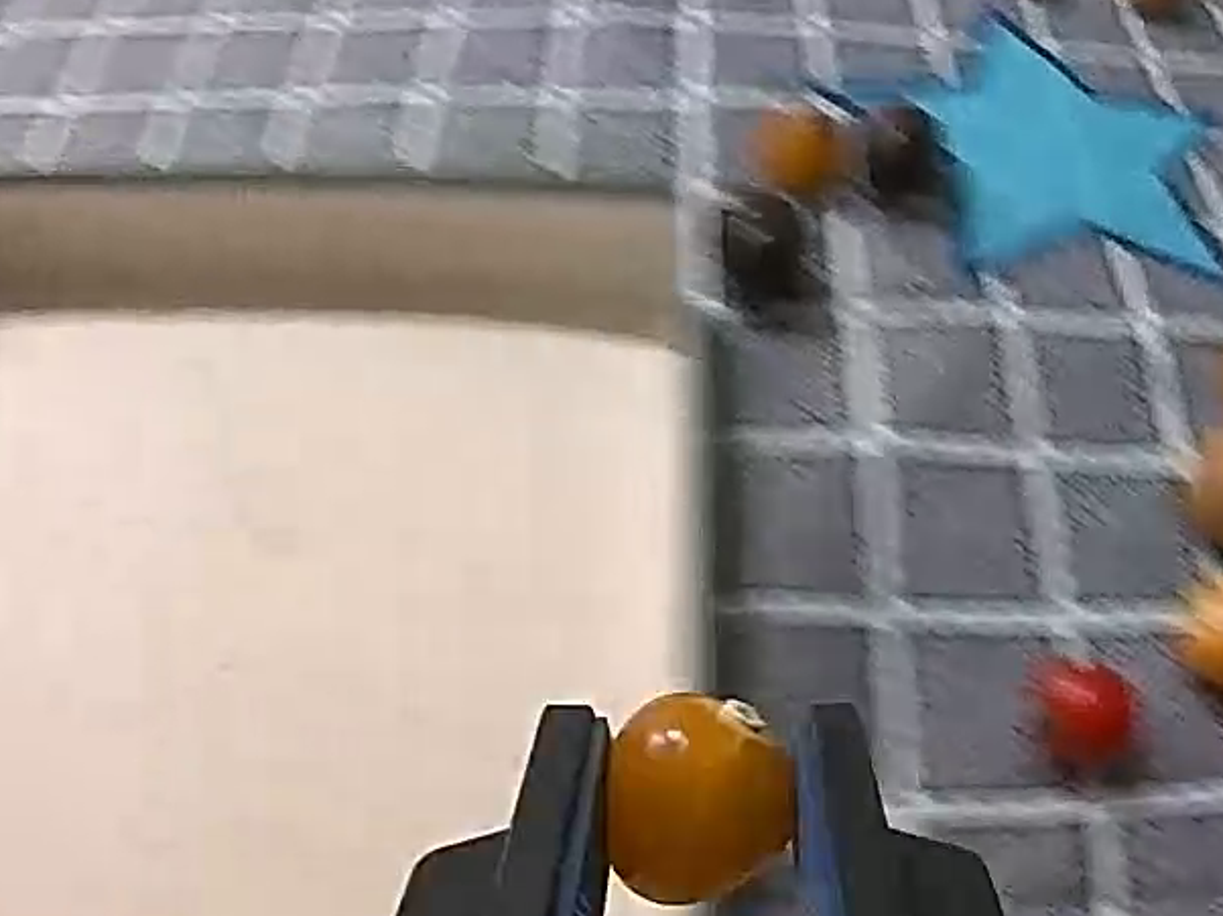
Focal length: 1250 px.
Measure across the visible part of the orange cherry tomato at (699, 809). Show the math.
Actual size ≈ 2.0 cm
Edges: (699, 693), (699, 902)
Apparent size = 902 − 693 = 209 px
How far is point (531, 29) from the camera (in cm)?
37.7
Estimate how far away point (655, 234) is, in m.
0.285
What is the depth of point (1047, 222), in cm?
33.5
